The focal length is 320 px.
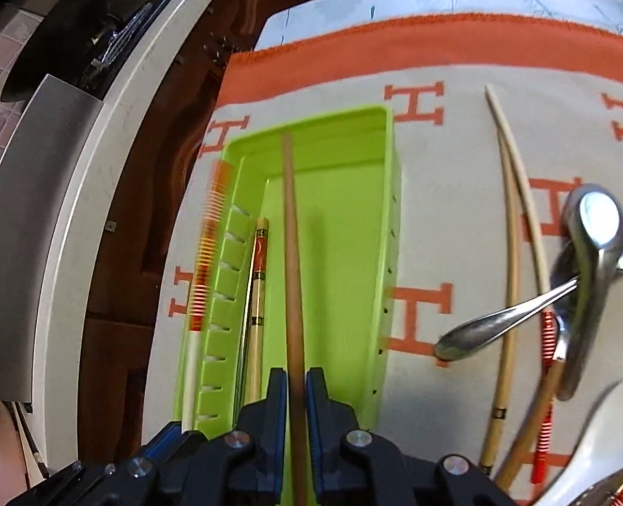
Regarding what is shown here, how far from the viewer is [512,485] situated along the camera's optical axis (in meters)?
0.106

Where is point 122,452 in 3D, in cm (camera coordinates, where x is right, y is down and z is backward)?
(-21.7, 22.3, -26.1)

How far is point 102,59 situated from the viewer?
0.384m

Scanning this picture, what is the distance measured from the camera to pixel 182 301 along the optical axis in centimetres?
24.6

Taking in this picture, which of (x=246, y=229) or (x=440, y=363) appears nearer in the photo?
(x=440, y=363)

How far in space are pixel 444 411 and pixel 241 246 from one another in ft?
0.542

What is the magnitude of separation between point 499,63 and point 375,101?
0.107 metres

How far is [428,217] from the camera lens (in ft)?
0.576

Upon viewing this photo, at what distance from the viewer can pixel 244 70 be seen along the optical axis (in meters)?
0.300

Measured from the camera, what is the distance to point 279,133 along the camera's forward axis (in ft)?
0.637

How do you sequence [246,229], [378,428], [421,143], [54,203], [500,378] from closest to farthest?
[500,378] → [378,428] → [421,143] → [246,229] → [54,203]

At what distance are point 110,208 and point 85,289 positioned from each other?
8.7 cm

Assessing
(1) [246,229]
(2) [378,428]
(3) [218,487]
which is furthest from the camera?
(1) [246,229]

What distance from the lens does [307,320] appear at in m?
0.190

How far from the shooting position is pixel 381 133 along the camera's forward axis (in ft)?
0.567

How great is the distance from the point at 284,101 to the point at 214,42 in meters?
0.249

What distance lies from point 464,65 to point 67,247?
359 millimetres

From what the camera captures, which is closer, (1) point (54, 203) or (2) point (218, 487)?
(2) point (218, 487)

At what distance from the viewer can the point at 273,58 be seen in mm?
290

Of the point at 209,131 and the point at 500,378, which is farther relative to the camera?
the point at 209,131

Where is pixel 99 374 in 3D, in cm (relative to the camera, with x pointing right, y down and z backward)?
(-22.0, 11.9, -25.6)

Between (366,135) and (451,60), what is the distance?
0.115 metres

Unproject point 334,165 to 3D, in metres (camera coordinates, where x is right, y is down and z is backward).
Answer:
(0.016, -0.060, -0.211)
